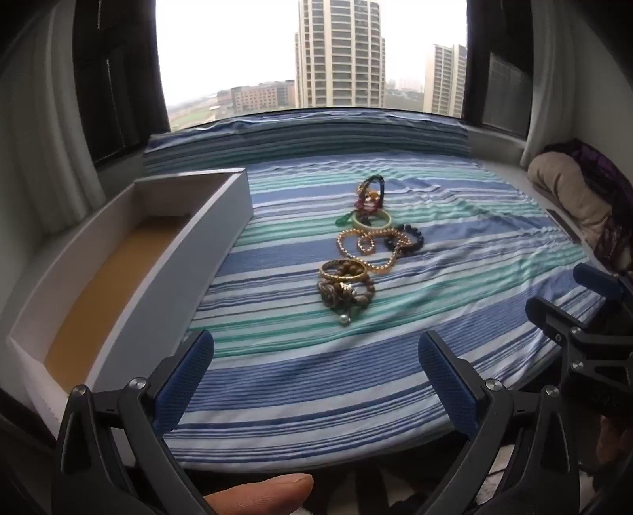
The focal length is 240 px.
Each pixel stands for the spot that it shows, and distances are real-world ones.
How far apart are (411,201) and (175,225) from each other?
52.8 cm

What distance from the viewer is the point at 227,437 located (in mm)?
192

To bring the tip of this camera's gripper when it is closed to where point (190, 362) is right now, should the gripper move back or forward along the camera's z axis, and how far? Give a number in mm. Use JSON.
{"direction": "back", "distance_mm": 51}

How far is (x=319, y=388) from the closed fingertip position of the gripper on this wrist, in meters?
0.15

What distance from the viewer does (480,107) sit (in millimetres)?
791

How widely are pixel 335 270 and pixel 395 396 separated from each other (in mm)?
198

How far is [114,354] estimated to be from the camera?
0.16 metres

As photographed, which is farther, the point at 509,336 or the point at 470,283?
the point at 470,283

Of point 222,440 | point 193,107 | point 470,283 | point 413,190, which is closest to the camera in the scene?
point 222,440

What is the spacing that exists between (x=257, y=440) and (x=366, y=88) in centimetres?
106.4

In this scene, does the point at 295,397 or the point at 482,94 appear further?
the point at 482,94

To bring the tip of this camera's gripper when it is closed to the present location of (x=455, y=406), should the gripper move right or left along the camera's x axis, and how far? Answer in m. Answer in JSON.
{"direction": "right", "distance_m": 0.052}

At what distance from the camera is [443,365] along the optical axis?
3.19 inches

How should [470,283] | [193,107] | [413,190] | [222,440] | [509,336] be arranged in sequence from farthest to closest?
[193,107] > [413,190] > [470,283] > [509,336] > [222,440]

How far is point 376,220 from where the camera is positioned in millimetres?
457

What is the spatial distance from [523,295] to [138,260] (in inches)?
28.06

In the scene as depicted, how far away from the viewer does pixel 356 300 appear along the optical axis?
30.6cm

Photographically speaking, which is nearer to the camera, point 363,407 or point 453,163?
point 363,407

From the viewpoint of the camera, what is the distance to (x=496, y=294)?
31.0 centimetres

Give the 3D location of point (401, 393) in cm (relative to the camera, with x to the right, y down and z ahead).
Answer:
(9.5, 14.2, 22.5)

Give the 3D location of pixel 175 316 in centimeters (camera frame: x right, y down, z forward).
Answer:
(-17.3, 6.8, 26.5)

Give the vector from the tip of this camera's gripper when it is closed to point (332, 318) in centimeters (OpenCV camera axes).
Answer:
(2.4, 3.6, 17.2)

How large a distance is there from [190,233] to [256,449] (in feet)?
0.86

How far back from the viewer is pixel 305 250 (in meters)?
0.40

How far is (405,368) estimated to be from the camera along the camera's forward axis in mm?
247

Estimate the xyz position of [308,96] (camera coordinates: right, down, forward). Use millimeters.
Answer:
(-21, -618, 764)

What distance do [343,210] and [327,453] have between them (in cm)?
42.1
